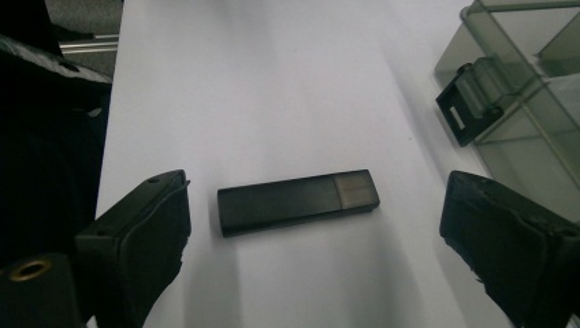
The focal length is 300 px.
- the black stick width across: 1.7cm
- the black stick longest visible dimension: 6.1cm
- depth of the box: 10.6cm
